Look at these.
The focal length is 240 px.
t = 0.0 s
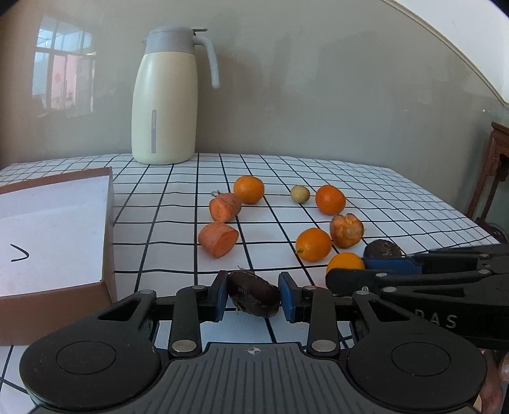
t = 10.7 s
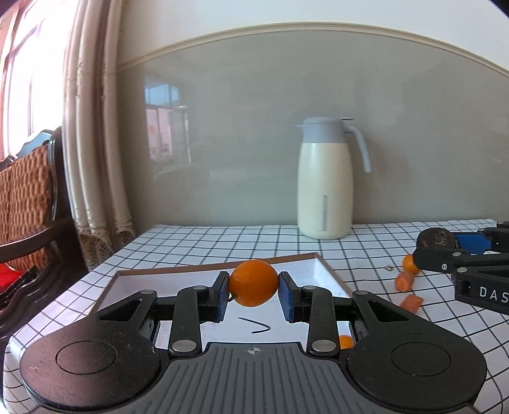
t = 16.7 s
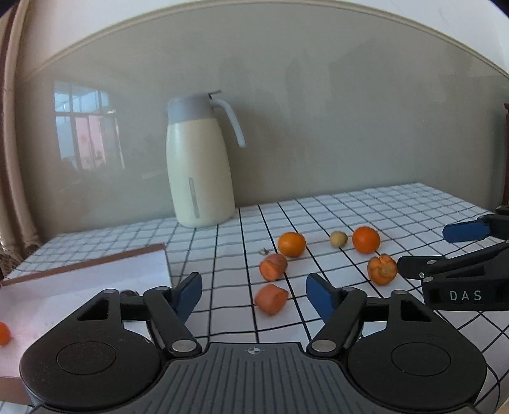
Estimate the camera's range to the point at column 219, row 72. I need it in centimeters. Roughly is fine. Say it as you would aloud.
Forty-nine centimetres
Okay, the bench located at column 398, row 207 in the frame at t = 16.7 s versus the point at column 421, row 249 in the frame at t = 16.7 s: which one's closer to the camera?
The point at column 421, row 249 in the frame at t = 16.7 s
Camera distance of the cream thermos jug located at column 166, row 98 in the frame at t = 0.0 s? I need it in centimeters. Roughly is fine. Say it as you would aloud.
Thirty-six centimetres
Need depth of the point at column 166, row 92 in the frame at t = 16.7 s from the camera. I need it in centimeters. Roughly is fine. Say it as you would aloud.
Forty-nine centimetres
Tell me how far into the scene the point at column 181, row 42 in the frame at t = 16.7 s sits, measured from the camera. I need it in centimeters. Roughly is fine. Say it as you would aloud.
Forty-five centimetres
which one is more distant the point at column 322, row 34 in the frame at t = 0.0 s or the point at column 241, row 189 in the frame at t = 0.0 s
The point at column 322, row 34 in the frame at t = 0.0 s
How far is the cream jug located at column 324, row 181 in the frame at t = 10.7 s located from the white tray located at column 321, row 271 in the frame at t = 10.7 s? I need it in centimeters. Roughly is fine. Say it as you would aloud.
Twenty-two centimetres
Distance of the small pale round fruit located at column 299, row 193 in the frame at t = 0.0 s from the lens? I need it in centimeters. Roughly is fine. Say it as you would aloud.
Thirty-two centimetres
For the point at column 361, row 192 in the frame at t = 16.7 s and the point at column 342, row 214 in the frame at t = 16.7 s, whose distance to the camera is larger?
The point at column 361, row 192 in the frame at t = 16.7 s
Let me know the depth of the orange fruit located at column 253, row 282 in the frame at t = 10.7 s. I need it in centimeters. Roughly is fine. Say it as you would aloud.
Fourteen centimetres
